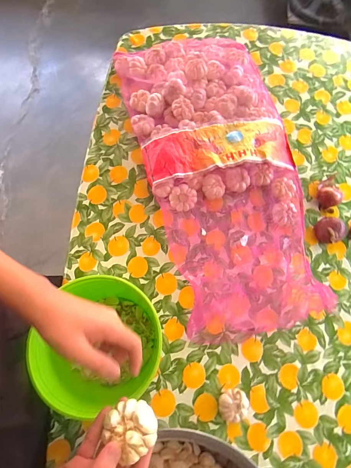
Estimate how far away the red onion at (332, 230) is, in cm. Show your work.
Edges: (313, 230), (347, 230)
True size ≈ 7.8 cm
Size in pixels = 347 - 313 = 34 px
Focal length ≈ 300 px
Depth = focal length × true size / size in pixels = 300 × 7.8 / 34 = 68.8 cm
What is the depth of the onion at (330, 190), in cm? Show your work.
Edges: (321, 181), (333, 207)
True size ≈ 6.9 cm
Size in pixels = √((333 - 321)² + (207 - 181)²) = 29 px
Depth = focal length × true size / size in pixels = 300 × 6.9 / 29 = 71.4 cm
